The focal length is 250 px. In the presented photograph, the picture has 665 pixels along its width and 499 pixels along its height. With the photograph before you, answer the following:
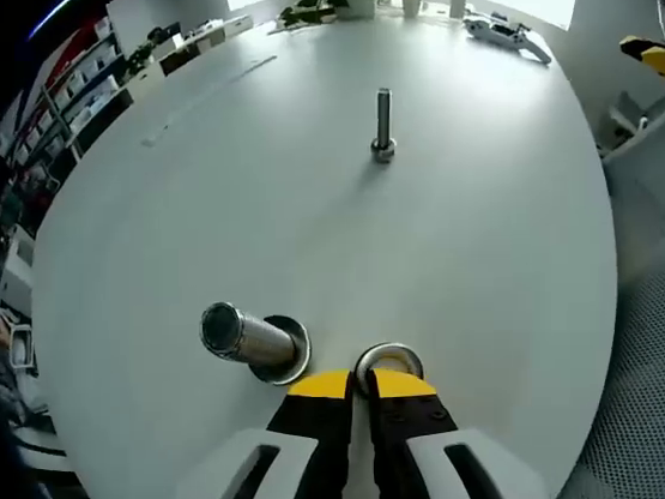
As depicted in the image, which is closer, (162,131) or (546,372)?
(546,372)

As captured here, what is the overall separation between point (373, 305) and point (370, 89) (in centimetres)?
25.0

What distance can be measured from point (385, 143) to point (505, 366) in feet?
0.553

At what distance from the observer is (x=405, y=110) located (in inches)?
8.73

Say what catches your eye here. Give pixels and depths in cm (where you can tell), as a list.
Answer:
- mesh chair seat [664, 361]
- steel washer [391, 348]: 11.8 cm
- thick threaded stud [245, 336]: 7.4 cm
- thinner upright bolt [382, 119]: 15.5 cm
- white table [316, 205]: 17.4 cm

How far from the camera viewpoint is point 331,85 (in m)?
0.270

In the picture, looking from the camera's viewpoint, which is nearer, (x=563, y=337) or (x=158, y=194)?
(x=563, y=337)

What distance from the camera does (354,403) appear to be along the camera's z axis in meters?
0.110

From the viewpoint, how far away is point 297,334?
0.122m

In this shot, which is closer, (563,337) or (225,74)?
(563,337)

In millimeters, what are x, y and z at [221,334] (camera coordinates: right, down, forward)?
(-36, 26, 72)

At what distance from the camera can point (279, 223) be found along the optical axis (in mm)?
172

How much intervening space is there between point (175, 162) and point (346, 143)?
20.3cm

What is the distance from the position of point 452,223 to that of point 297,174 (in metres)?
0.121

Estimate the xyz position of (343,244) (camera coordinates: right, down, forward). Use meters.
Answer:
(0.007, -0.003, 0.156)

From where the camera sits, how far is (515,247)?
0.136 m

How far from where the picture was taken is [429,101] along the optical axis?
0.229 m

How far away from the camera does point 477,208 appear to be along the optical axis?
154mm
